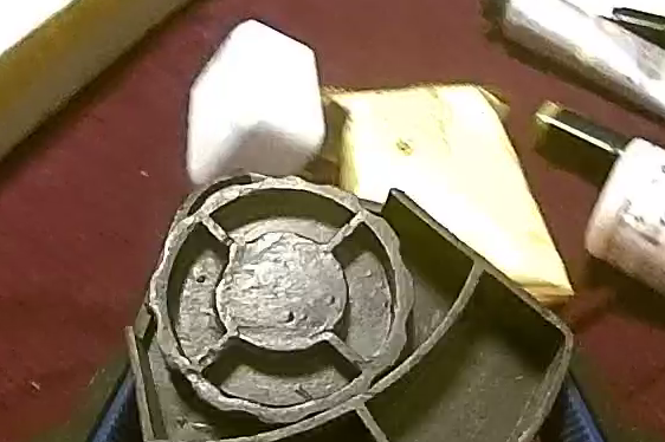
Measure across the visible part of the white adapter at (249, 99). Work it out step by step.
True size ≈ 4.2 cm
Edge pixels: (187, 109), (322, 89)
Size in pixels = √((322 - 187)² + (109 - 89)²) = 136 px
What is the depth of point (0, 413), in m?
0.18
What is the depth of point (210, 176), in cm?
20.5
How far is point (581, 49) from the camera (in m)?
0.25
